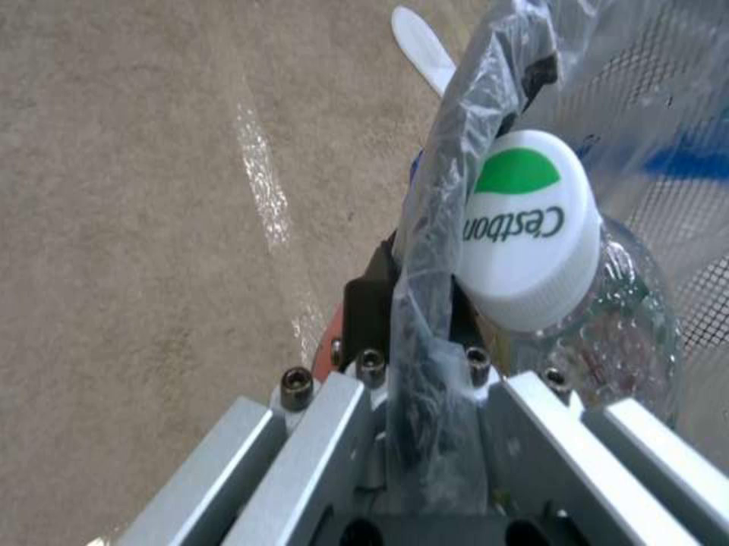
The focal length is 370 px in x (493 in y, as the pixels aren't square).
Seen from the camera, pixel [49, 234] lies at a depth of 399 mm.
Pixel [1, 198] appears at a camera distance of 395 mm.
Measured from the camera, pixel [120, 434] is 358 mm away.
Between pixel [370, 201] and pixel [198, 225], the greater distance from the camera belongs to pixel [370, 201].
In camera coordinates, pixel [611, 167] has a depth of 170 mm.
As far as I can tell, pixel [41, 393] is 347 mm from the camera.
As the crow flies, pixel [120, 434] to pixel [41, 393] is 76 mm.
